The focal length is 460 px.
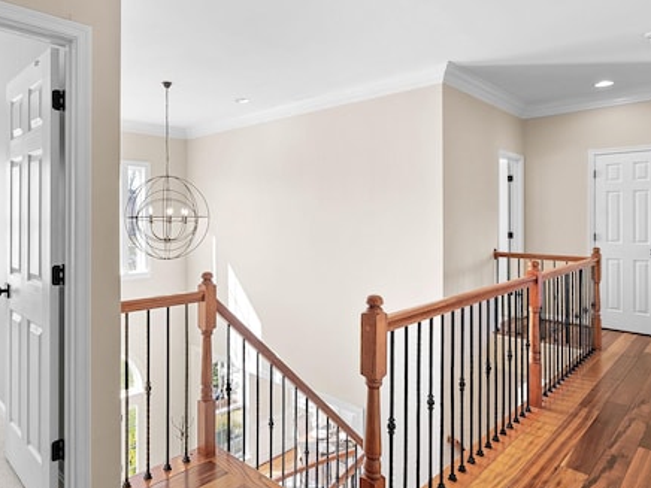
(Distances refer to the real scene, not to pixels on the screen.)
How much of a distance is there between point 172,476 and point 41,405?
0.81m

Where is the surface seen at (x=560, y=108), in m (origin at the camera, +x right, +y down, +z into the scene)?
(2.78, -1.64, 5.90)

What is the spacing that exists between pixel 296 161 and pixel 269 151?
1.70 feet

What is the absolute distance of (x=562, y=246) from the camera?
6.03 meters

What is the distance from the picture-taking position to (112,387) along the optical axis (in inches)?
77.9

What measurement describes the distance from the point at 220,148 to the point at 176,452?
186 inches

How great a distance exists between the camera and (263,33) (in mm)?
3484

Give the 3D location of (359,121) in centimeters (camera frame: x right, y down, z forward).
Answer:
(35, -135, 511)

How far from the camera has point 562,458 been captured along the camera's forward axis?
109 inches

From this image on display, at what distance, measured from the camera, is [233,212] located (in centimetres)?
655

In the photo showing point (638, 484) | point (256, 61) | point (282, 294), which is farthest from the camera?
point (282, 294)

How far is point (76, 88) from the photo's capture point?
1769 millimetres

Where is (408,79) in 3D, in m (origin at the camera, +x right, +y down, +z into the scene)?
(0.80, -1.63, 4.65)

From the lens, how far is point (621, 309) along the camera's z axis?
5.72 m

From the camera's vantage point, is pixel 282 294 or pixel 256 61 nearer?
pixel 256 61

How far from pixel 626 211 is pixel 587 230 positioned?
0.42m

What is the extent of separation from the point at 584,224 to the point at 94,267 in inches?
222

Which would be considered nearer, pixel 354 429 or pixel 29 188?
pixel 29 188

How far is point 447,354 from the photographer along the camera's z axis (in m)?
4.76

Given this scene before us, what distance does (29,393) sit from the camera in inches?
82.5

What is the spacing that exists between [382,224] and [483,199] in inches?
44.4

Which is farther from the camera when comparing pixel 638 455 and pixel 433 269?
pixel 433 269

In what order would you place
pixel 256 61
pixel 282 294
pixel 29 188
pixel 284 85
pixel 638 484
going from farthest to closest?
pixel 282 294
pixel 284 85
pixel 256 61
pixel 638 484
pixel 29 188
